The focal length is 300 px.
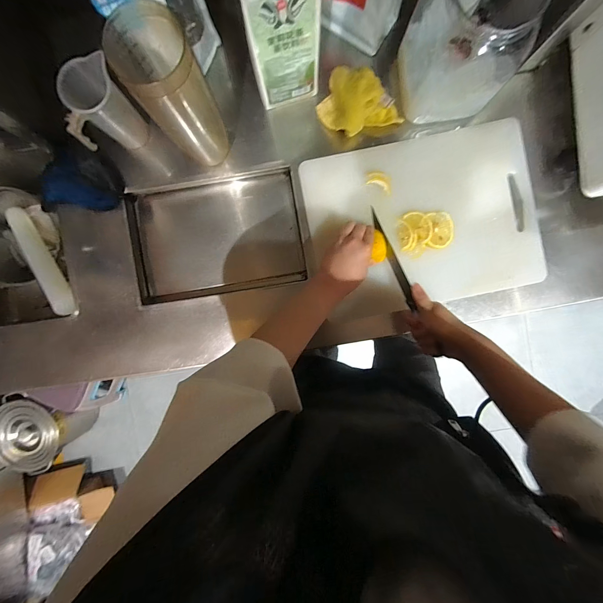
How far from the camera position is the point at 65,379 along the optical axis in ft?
1.851

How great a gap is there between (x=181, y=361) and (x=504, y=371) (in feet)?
1.632

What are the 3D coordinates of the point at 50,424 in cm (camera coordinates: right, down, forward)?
(-105.4, 51.5, 124.2)

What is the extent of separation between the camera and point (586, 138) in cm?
46.0

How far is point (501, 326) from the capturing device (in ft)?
4.381

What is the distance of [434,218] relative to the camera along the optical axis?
1.646ft

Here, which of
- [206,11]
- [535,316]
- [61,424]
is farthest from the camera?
[535,316]

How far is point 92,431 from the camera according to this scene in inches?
62.48

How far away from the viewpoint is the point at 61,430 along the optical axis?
4.183 ft

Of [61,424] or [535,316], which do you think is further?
[535,316]

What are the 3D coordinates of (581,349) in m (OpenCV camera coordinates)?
(1.414, 0.243, 1.496)

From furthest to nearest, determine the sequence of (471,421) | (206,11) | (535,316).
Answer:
(535,316), (206,11), (471,421)

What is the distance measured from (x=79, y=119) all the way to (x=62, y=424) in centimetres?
134.7

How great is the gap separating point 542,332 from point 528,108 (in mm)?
1308

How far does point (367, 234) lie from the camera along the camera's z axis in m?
0.463

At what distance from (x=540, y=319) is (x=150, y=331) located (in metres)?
1.722

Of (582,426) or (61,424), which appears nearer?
(582,426)

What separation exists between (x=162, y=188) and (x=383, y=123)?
1.446ft

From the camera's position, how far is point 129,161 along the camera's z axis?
0.556 metres

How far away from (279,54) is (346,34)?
19.0cm

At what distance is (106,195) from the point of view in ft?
1.772

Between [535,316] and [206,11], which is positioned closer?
[206,11]

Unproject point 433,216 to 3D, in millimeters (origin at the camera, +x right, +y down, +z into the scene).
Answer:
(223, -144, 502)
